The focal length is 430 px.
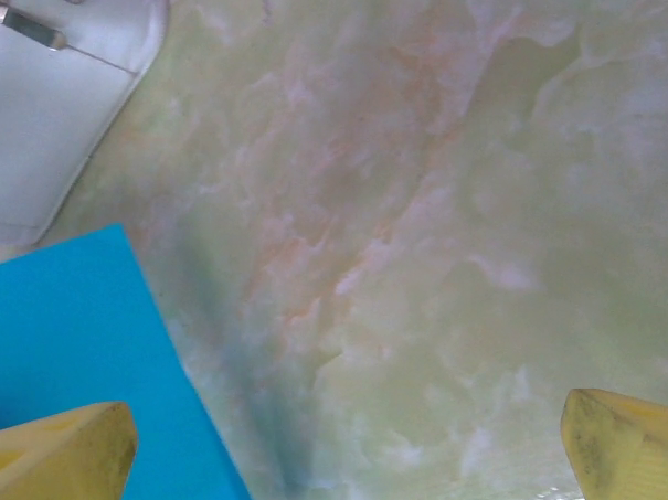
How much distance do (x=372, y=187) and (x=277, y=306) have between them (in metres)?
0.080

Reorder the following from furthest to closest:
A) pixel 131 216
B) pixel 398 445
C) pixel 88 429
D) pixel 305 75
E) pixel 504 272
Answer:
pixel 131 216 → pixel 305 75 → pixel 398 445 → pixel 504 272 → pixel 88 429

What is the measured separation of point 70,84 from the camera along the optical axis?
261 millimetres

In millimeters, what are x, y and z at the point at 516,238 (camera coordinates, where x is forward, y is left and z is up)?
(166, -71, 4)

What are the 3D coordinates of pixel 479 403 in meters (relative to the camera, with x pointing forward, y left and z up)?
(0.172, -0.059, -0.062)

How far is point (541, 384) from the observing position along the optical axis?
16.1 cm

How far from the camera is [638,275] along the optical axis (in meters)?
0.146

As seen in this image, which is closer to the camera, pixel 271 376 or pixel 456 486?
pixel 456 486

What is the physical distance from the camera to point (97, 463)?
0.083 meters

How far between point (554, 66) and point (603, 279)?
8.2cm

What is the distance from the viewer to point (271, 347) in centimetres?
22.8

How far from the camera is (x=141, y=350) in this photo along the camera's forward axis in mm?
194

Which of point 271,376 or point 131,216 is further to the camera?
point 131,216

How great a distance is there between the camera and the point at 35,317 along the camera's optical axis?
19.4 cm

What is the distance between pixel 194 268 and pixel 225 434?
9.7cm

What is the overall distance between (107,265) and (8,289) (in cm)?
4.3

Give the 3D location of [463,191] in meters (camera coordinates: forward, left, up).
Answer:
(0.177, -0.054, 0.024)

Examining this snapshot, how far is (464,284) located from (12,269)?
204mm

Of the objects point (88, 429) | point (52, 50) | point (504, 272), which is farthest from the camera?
point (52, 50)

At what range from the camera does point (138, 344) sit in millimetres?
195

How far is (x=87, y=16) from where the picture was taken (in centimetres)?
23.9

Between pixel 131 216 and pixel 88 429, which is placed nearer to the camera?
pixel 88 429

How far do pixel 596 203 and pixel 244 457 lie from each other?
21.2 cm
